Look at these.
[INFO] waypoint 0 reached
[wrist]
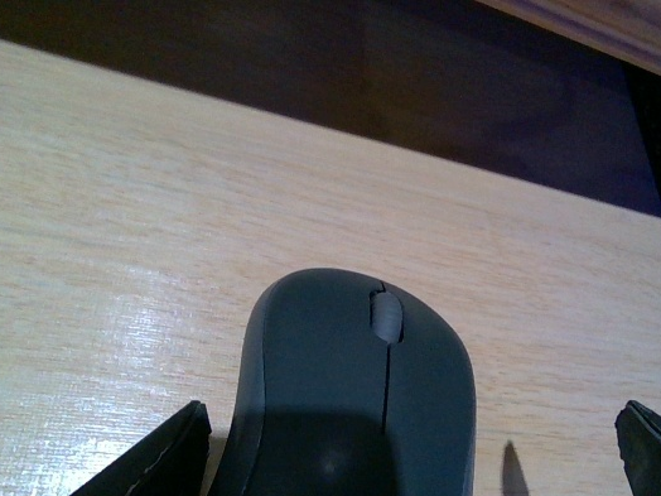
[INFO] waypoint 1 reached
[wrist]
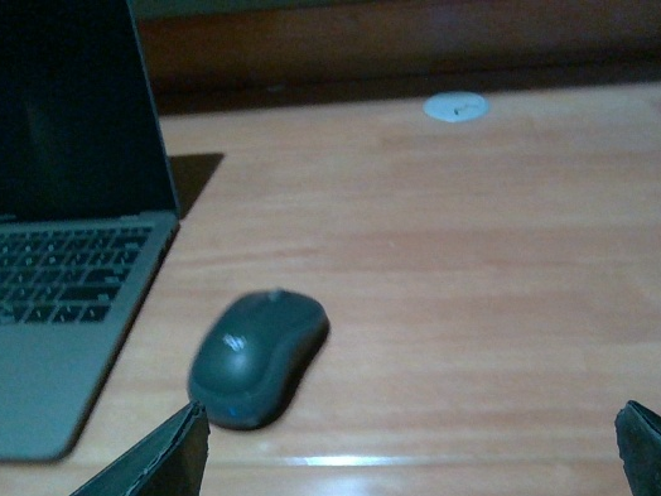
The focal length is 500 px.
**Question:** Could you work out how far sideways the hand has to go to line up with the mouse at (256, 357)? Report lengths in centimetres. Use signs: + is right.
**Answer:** -6.7

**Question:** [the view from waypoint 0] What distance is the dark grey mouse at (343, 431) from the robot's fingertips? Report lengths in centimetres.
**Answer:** 1.5

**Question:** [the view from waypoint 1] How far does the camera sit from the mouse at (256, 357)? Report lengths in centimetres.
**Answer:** 26.5

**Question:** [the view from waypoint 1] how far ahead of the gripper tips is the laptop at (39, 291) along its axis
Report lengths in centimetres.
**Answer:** 23.2

